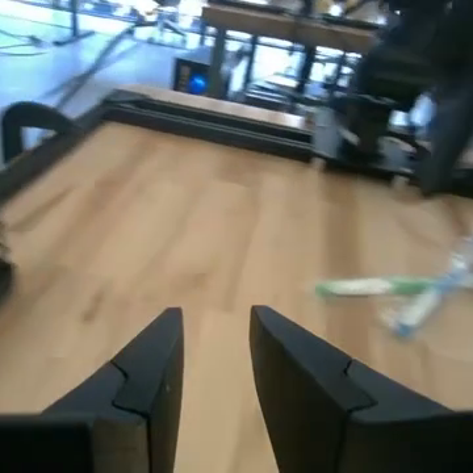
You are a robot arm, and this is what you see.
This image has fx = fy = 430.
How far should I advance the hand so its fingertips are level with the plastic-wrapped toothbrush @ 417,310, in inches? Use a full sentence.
The remaining forward travel before the fingers are even with the plastic-wrapped toothbrush @ 417,310 is 8.8 inches.
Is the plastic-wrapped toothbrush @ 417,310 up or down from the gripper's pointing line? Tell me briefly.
Shift down.
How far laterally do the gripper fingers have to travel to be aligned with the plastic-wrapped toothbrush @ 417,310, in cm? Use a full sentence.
The left/right gap between the gripper fingers and the plastic-wrapped toothbrush @ 417,310 measures 19.0 centimeters right.
